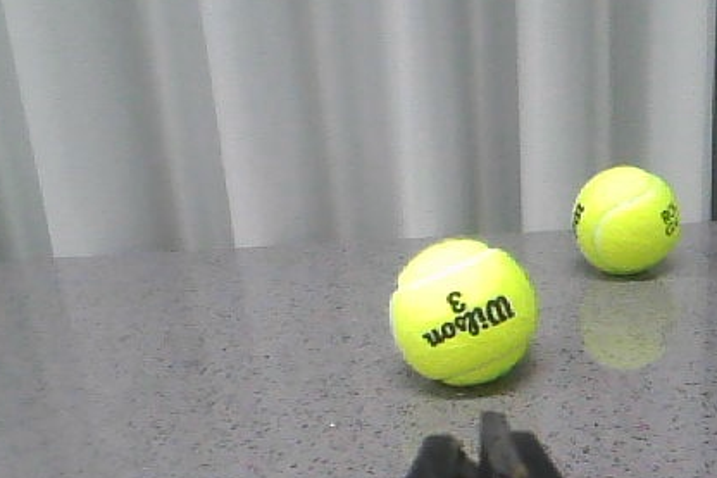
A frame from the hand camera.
Width across the Wilson tennis ball near 624,209, please. A rough figure will do.
64 mm
Please report the distance between the lens and the Wilson tennis ball near 624,209. A rough figure will do.
510 mm
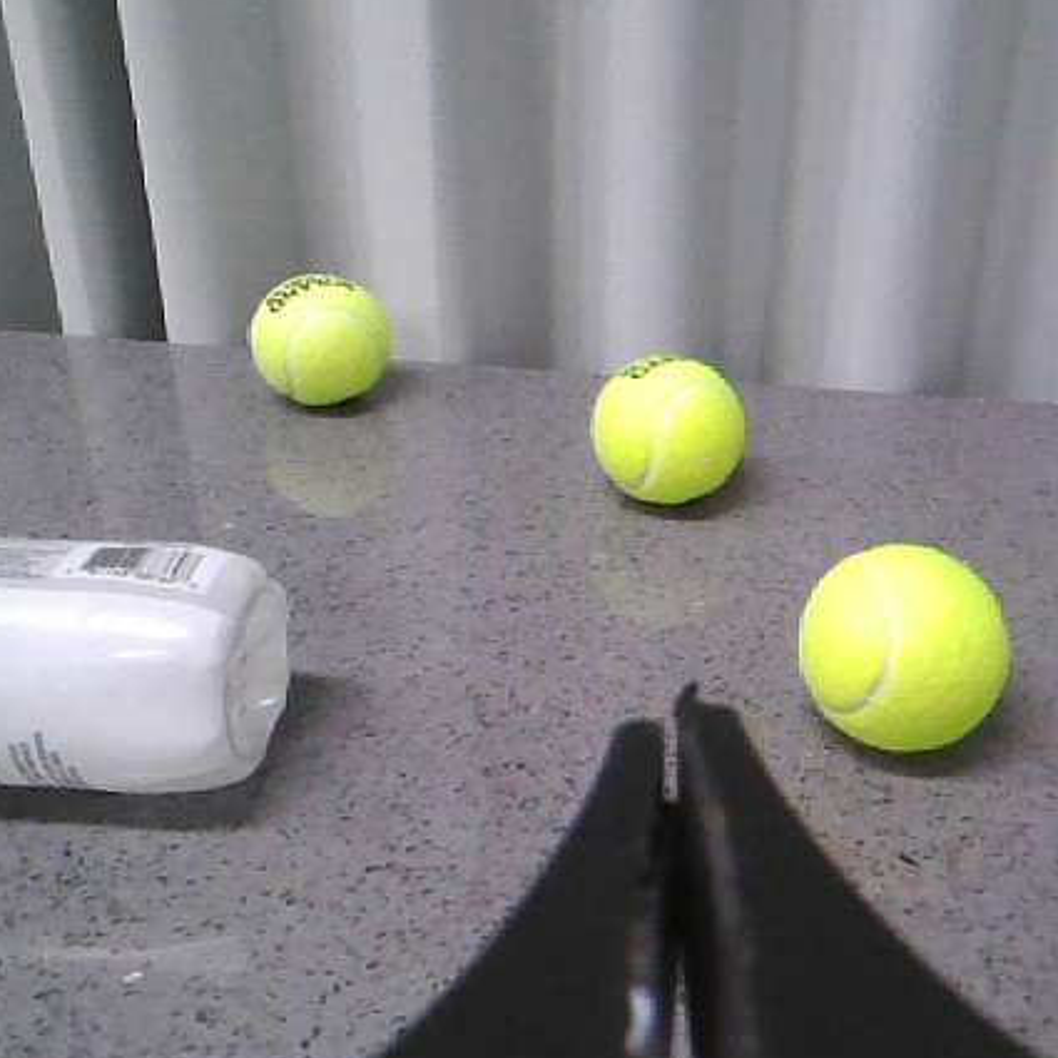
Please report the distance between the lens and the Wilson tennis ball near 668,416. A rough figure will do.
522 mm
